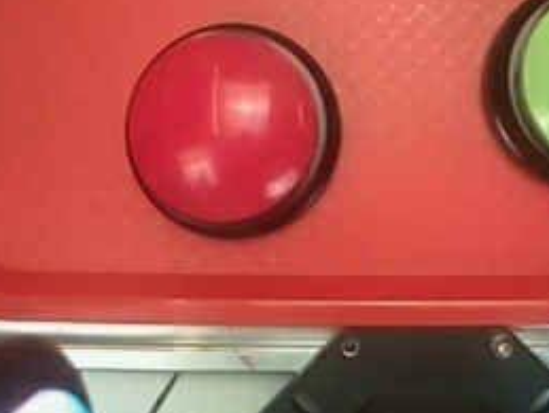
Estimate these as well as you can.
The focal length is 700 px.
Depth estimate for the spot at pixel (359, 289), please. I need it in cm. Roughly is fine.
Roughly 30 cm from the viewpoint.

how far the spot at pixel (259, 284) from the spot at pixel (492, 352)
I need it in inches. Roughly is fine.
Roughly 4 in.

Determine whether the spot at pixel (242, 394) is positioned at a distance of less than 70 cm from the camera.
Yes.

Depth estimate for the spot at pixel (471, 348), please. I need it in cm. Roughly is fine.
Looks like 28 cm.

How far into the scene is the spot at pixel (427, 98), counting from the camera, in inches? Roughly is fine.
Roughly 12 in from the viewpoint.

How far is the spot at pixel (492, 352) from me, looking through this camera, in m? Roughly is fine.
0.28 m, roughly.

